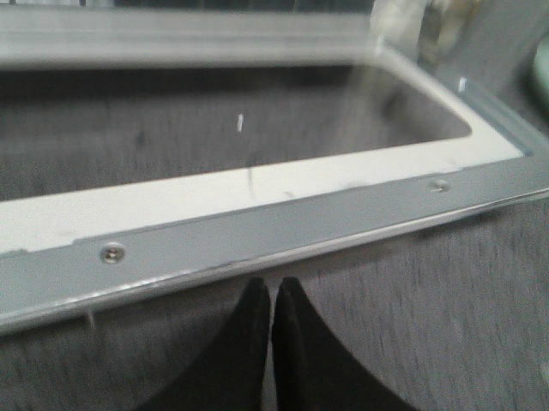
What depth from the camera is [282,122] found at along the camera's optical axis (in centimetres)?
27.1

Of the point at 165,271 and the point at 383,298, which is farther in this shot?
the point at 383,298

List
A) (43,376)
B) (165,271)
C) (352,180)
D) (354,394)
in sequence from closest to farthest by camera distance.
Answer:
(354,394) < (165,271) < (43,376) < (352,180)

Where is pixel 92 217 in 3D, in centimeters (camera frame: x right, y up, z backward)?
(-6.0, -0.9, -14.1)

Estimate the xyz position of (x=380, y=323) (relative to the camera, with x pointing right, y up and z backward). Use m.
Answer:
(0.048, -0.061, -0.193)

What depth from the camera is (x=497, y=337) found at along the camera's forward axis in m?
0.205

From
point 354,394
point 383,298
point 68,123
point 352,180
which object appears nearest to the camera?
point 354,394

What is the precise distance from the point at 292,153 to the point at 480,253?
11.9cm

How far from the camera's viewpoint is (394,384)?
0.578 ft

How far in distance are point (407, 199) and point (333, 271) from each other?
55 mm

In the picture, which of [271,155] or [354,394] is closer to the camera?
[354,394]

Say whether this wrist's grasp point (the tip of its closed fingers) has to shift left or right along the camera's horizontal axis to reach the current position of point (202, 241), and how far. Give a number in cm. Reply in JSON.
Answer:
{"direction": "left", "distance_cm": 2.2}

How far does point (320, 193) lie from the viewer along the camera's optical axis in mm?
166

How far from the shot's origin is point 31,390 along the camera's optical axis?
0.469ft

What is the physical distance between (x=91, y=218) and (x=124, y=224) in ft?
0.036

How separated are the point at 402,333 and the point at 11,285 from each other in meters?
0.155

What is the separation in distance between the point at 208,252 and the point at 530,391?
0.531ft

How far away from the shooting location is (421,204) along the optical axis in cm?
16.9

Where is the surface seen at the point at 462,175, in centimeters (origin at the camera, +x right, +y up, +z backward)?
(8.3, 0.5, -18.7)

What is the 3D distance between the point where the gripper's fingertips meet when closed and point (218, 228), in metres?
0.035

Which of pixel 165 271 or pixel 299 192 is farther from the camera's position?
pixel 299 192

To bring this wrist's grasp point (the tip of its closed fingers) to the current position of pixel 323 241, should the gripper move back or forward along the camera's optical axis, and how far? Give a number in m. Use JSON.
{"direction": "forward", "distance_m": 0.029}

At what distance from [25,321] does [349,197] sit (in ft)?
0.366

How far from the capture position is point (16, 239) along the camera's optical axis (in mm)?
130

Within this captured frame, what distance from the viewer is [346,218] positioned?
15.5 centimetres

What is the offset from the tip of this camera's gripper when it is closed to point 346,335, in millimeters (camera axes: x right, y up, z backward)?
(32, -31, -69)

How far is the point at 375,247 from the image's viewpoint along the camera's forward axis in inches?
8.61
